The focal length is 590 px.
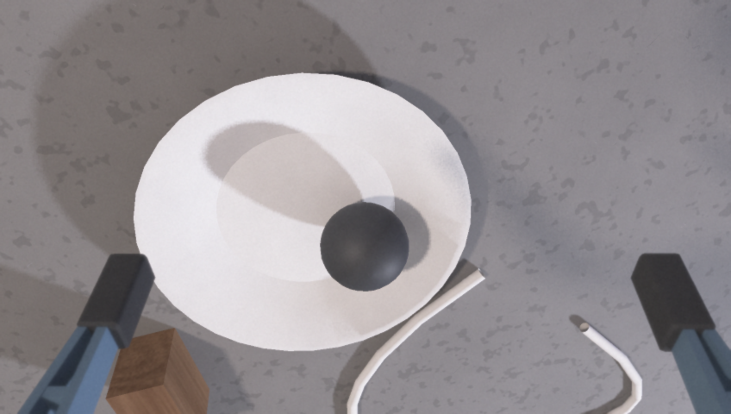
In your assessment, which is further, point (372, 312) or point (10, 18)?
point (372, 312)

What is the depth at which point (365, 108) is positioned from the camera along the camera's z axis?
0.255 metres

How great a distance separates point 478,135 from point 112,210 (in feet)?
0.599

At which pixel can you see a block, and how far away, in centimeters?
(157, 378), 30.1 centimeters

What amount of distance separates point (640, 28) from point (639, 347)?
22.1 centimetres

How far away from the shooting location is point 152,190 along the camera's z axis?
259mm

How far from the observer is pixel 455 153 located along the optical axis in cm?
26.7

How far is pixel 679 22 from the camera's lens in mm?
269

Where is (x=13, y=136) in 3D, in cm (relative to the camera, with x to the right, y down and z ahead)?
(-15.6, -3.1, 25.9)

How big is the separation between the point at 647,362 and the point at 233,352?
277 millimetres

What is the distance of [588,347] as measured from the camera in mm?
384

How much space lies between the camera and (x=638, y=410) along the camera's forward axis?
1.409ft

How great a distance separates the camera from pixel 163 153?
0.249 meters

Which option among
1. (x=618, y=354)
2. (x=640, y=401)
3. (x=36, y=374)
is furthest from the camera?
(x=640, y=401)

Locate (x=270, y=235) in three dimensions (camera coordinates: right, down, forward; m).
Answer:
(-0.049, 0.014, 0.299)

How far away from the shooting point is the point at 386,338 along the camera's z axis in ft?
1.168

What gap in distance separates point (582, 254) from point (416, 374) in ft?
0.421

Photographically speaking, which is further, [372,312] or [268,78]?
[372,312]

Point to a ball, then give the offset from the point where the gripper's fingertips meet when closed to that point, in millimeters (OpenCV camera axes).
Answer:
[364, 247], offset (-5, 6, 147)

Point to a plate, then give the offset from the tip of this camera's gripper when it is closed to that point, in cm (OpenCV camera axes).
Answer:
(276, 198), offset (-4.8, -1.5, 17.5)
